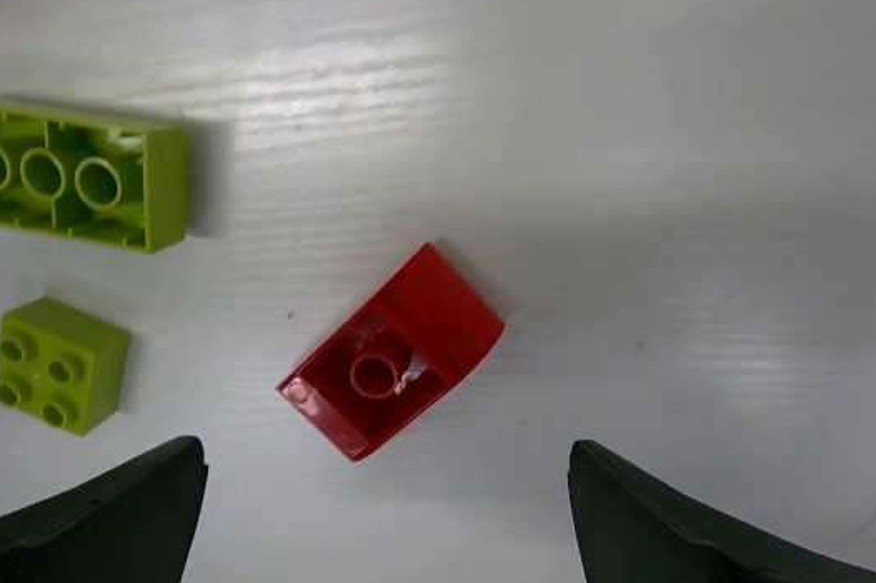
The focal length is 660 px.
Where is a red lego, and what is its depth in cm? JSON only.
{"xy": [425, 328], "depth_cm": 16.6}
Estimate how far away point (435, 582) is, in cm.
22.3
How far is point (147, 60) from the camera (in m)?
0.173
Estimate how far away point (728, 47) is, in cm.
14.8
